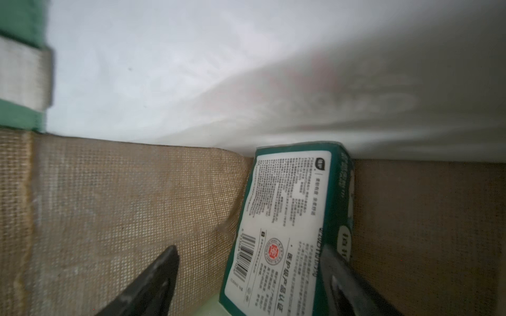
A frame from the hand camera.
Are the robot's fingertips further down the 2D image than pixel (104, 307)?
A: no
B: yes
A
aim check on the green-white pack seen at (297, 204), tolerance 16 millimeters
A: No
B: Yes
A
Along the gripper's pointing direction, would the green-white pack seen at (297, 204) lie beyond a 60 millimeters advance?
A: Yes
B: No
B
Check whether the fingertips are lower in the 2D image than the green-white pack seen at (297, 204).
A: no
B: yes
B
